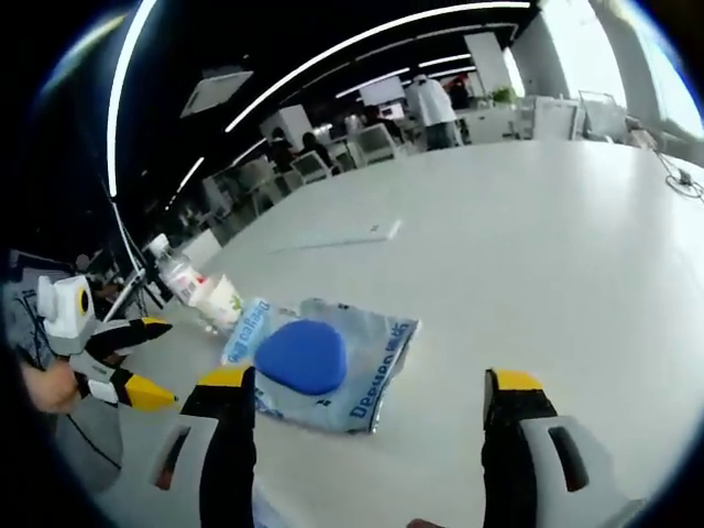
distance from the bottle near (179, 279) to the spot at pixel (256, 142): 5.507 m
distance from the spot at pixel (241, 246) to the packet near (376, 358): 0.643 m
distance from the spot at pixel (219, 362) to the spot at pixel (548, 158): 0.768 m
distance from the spot at pixel (372, 446) to the spot at pixel (472, 454): 0.067 m
